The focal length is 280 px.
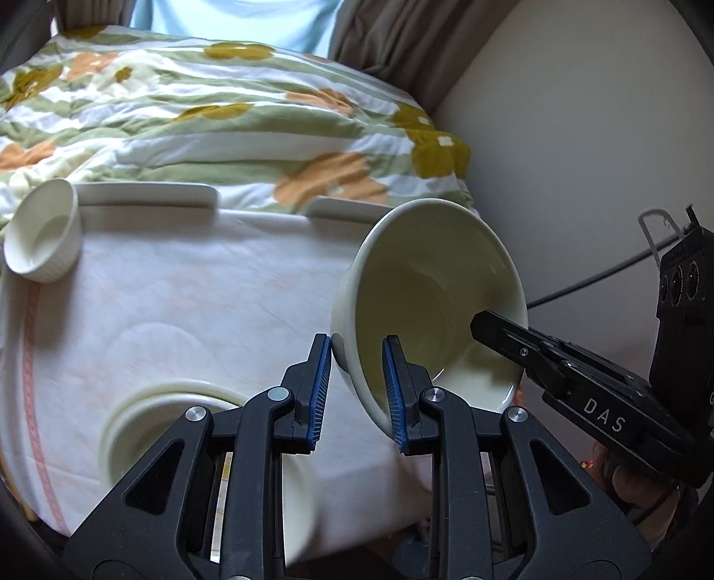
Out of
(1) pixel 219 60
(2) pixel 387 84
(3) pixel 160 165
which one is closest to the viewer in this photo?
(3) pixel 160 165

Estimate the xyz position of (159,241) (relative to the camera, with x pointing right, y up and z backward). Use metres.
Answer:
(-0.203, 0.035, -0.228)

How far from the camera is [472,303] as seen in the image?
0.14m

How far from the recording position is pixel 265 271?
273mm

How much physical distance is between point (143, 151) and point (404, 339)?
0.59 metres

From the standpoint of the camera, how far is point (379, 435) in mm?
253

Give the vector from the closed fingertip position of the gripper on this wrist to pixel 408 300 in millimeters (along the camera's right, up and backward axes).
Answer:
(28, 21, -19)

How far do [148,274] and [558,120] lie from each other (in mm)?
1094

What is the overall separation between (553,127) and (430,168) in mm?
492

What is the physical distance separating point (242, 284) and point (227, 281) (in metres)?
0.02

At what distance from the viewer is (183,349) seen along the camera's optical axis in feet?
0.68

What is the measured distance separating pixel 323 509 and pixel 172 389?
17.9 cm

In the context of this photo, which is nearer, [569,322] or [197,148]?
[197,148]

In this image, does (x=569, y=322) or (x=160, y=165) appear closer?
(x=160, y=165)

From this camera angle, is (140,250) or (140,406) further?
(140,250)

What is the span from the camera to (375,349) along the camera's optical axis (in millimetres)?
141

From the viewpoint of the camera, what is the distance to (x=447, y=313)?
15.3cm

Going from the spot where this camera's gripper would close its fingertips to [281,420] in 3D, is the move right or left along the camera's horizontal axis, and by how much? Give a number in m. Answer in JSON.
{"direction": "left", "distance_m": 0.021}

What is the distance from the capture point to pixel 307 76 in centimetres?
71.9

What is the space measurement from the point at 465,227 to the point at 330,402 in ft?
0.68

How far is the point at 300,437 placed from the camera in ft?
0.21

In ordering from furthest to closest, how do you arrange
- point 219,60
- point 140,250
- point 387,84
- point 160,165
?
point 387,84, point 219,60, point 160,165, point 140,250

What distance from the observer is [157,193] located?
8.74 inches

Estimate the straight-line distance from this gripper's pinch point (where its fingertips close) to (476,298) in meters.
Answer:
0.07

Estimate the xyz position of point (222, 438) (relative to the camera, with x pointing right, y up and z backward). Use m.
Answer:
(-0.038, -0.046, -0.061)

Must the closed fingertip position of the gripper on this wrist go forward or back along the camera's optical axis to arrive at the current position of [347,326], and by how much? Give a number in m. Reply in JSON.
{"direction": "back", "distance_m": 0.048}

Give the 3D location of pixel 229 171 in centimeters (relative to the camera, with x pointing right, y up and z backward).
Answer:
(-26.2, 21.3, -49.5)
